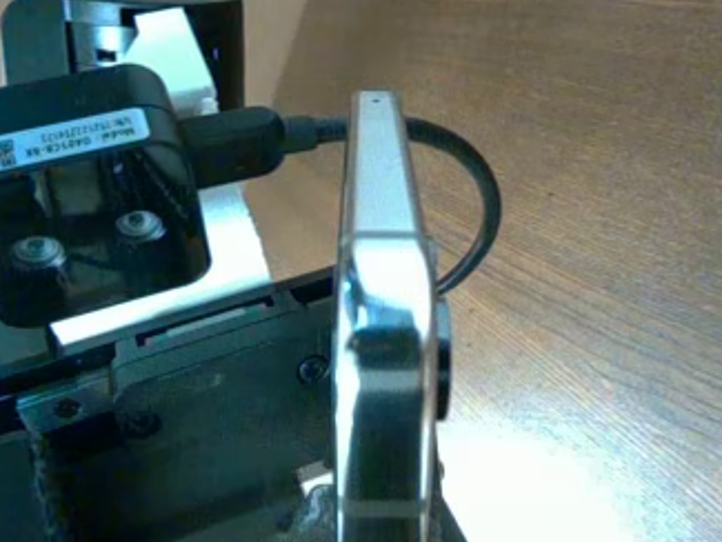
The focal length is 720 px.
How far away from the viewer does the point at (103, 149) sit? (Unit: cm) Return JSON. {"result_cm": 12.3}
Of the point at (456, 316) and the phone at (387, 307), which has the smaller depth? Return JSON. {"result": "phone at (387, 307)"}
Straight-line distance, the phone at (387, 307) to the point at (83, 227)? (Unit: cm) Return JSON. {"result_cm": 8.8}
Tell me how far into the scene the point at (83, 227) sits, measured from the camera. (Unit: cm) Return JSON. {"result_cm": 13.3}
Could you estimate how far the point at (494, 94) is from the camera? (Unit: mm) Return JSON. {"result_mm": 454}
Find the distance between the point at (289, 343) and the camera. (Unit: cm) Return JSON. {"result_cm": 16.3}
